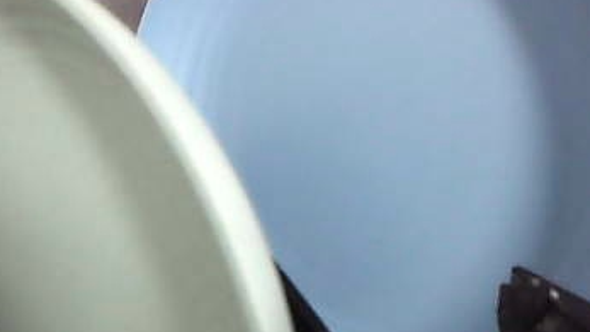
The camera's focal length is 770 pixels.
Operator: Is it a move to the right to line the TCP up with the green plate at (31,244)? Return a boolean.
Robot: False
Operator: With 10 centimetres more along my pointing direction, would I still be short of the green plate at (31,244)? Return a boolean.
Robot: False
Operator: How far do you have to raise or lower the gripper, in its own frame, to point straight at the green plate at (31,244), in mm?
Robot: In the gripper frame, the vertical correction needed to align with the green plate at (31,244) is 29 millimetres down.
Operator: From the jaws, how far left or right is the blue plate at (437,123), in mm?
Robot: The lateral move that lines the hand up with the blue plate at (437,123) is 67 millimetres to the right.
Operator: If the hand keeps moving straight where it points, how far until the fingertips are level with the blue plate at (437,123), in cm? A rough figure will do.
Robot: The forward offset of the blue plate at (437,123) from the gripper's fingertips along the gripper's pointing direction is 14 centimetres.
